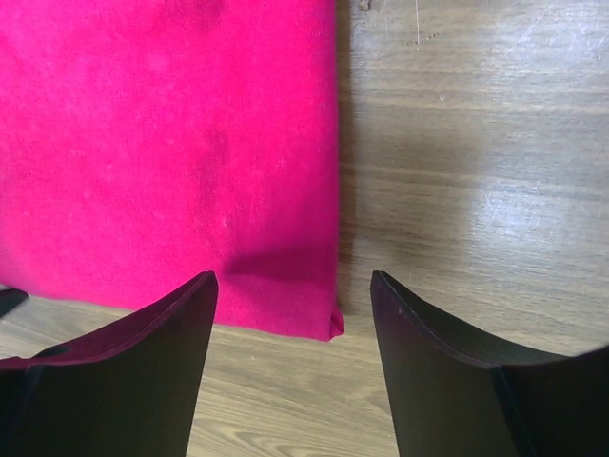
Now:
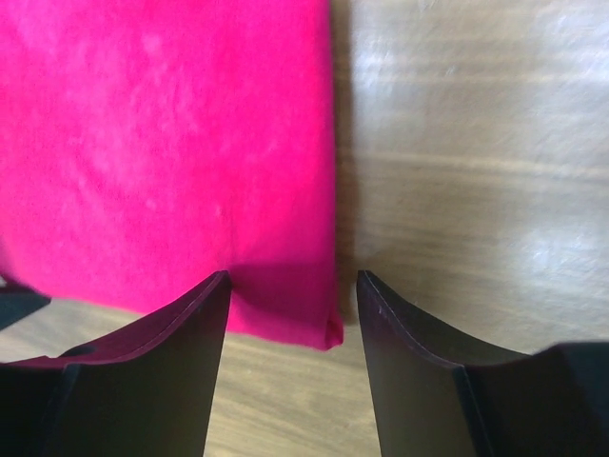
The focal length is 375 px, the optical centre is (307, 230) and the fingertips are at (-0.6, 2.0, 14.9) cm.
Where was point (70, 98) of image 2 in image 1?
[71, 111]
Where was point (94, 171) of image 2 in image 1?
[100, 184]
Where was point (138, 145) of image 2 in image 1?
[145, 159]
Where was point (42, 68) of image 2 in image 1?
[38, 80]
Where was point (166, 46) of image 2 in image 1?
[173, 66]
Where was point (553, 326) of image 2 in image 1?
[523, 313]
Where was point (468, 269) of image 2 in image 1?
[454, 268]
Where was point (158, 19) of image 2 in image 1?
[165, 40]
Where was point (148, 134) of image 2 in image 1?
[156, 149]
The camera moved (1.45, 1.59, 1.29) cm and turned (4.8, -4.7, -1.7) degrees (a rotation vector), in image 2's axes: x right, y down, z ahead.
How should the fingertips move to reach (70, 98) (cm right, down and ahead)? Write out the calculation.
In image 1: (71, 111)
Lens distortion: small
Corrected for the turn = (71, 111) rotated by (-4.8, 4.7, 1.7) degrees = (119, 143)
Disparity in x = 119 − 70 = 49 px
Pixels from centre = 119 − 307 = -188 px
Depth = (focal length × move right − pixels from centre × move ahead) / disparity = (375 × 1.45 − (-188) × 1.29) / 49 = (543.75 − (-242.52)) / 49 = 786.27 / 49 = 16.0 cm
Right of the camera ≈ -10.2 cm
Down from the camera ≈ -5.8 cm
From the fingertips = (right, down, depth) − fingertips = (-10.2, -5.8, 16.0) − (-0.6, 2.0, 14.9) = (-9.6, -7.8, 1.1) cm
Is that point where the fingertips would close? no
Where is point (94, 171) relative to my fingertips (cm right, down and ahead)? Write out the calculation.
In image 1: (100, 184)
Lens distortion: small
Corrected for the turn = (100, 184) rotated by (-4.8, 4.7, 1.7) degrees = (141, 211)
Disparity in x = 141 − 94 = 47 px
Pixels from centre = 141 − 307 = -166 px
Depth = (focal length × move right − pixels from centre × move ahead) / disparity = (375 × 1.45 − (-166) × 1.29) / 47 = (543.75 − (-214.14)) / 47 = 757.89 / 47 = 16.1 cm
Right of the camera = (x − centre x) × depth / focal length = (94 − 307) × 16.1 / 375 = -9.1 cm
Down from the camera = (y − centre y) × depth / focal length = (171 − 230) × 16.1 / 375 = -2.5 cm
From the fingertips = (right, down, depth) − fingertips = (-9.1, -2.5, 16.1) − (-0.6, 2.0, 14.9) = (-8.5, -4.5, 1.2) cm
Is that point where the fingertips would close? no
